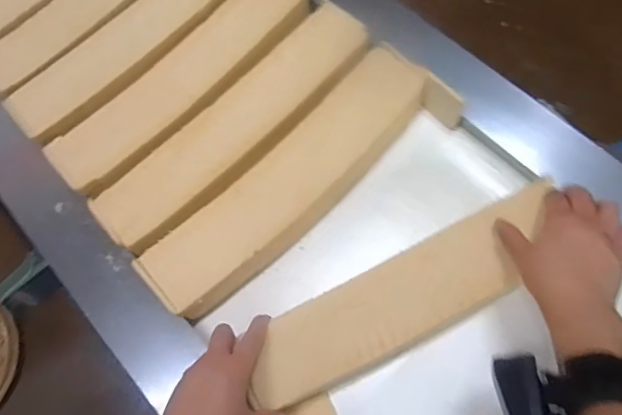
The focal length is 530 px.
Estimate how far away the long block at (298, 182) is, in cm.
58.0
